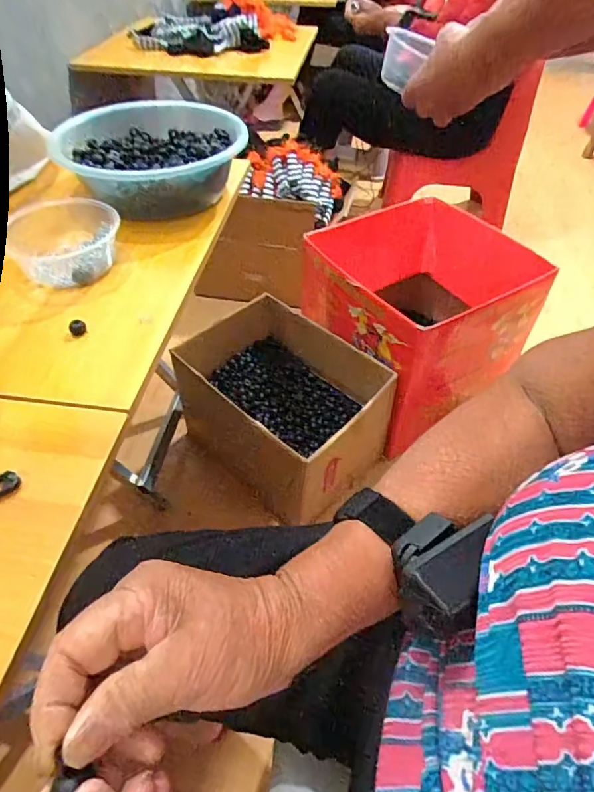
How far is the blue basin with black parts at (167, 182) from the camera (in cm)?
74.2
